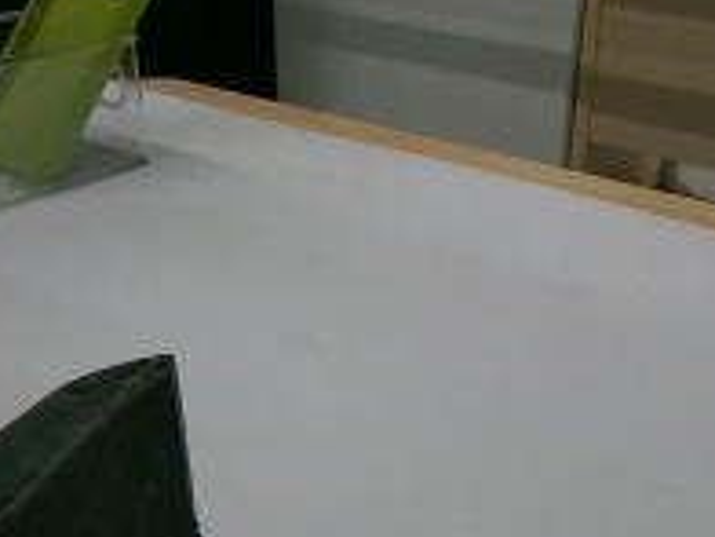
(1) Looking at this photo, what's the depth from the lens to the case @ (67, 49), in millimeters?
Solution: 446 millimeters.
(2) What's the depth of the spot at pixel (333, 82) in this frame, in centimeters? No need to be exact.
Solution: 186 centimeters.
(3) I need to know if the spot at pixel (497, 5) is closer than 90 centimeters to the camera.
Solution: No.
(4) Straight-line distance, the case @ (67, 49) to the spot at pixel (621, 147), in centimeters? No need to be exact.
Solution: 142 centimeters.
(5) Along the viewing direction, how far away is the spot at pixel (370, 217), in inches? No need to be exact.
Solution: 17 inches.
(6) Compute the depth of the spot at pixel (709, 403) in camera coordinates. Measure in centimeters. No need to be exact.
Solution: 27 centimeters.
